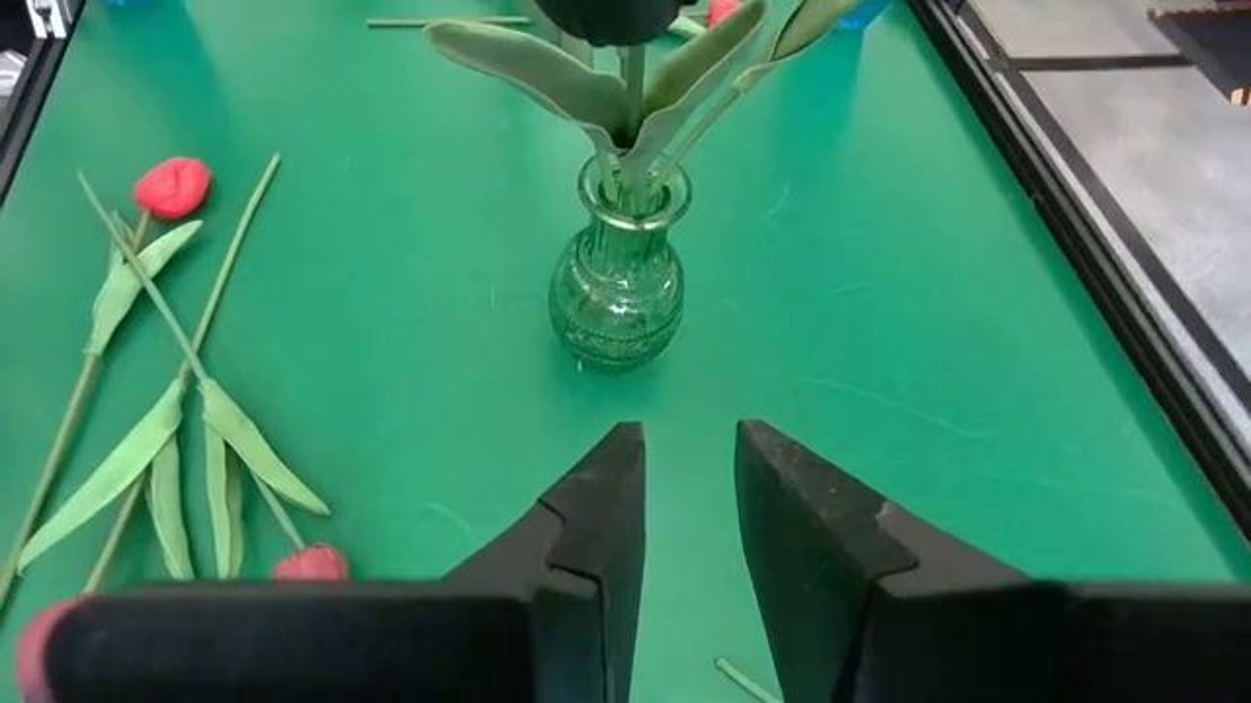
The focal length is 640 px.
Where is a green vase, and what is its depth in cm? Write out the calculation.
Pixel: (618, 286)
Edges: (558, 261), (683, 275)
Size in the image = sqrt((683 - 558)^2 + (275 - 261)^2) = 126 px
Real size ≈ 6.6 cm
Distance from the camera = focal length * real size / size in the image = 640 * 6.6 / 126 = 33.5 cm
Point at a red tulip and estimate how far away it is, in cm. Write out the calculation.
Pixel: (171, 188)
Edges: (151, 210), (200, 162)
Size in the image = sqrt((200 - 151)^2 + (210 - 162)^2) = 69 px
Real size ≈ 4.2 cm
Distance from the camera = focal length * real size / size in the image = 640 * 4.2 / 69 = 39.0 cm
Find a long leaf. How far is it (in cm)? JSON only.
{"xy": [223, 413], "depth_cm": 33.0}
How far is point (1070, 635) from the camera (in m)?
0.040
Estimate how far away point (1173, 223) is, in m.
1.801
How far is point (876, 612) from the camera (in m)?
0.062
